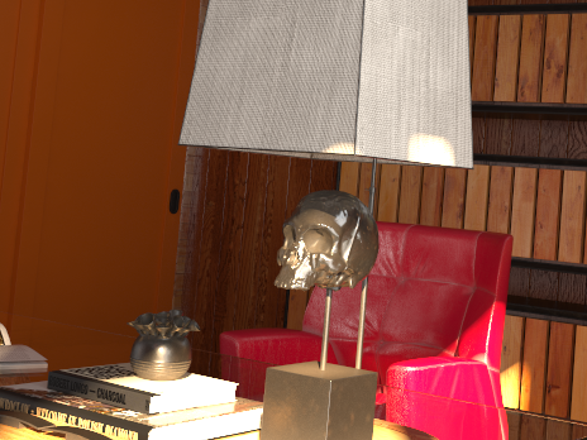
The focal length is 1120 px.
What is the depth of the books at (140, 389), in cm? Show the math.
Opposite edges: (50, 372), (231, 402)
Real size ≈ 31.0 cm
Apparent size = √((231 − 50)² + (402 − 372)²) = 183 px
Depth = focal length × real size / apparent size = 1120 × 31.0 / 183 = 189.7 cm
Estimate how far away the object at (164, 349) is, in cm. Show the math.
Opposite edges: (164, 311), (164, 380)
Real size ≈ 11.7 cm
Apparent size = 380 − 311 = 69 px
Depth = focal length × real size / apparent size = 1120 × 11.7 / 69 = 189.9 cm
